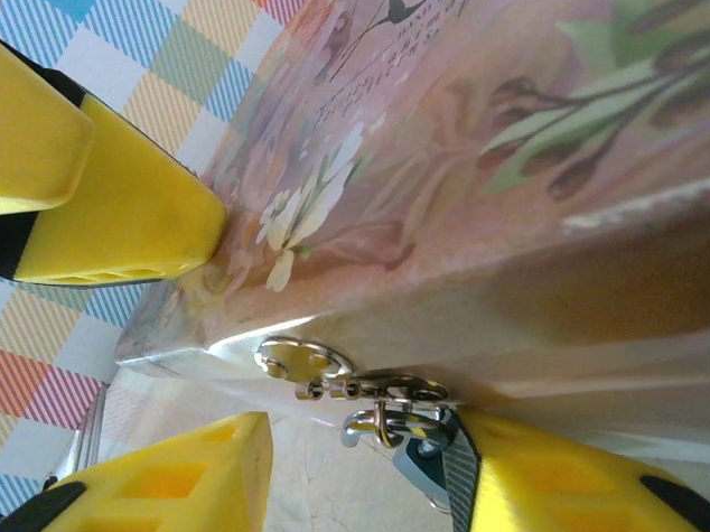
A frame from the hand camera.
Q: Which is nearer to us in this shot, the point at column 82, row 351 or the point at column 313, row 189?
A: the point at column 313, row 189
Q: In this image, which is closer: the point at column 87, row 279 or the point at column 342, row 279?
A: the point at column 342, row 279
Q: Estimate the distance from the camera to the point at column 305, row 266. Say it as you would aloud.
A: seventy millimetres
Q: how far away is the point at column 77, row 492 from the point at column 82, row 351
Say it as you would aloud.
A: six hundred ninety-five millimetres
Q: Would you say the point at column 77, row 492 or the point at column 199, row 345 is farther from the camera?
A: the point at column 199, row 345
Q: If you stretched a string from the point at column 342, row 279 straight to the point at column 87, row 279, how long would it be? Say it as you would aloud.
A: one hundred fourteen millimetres
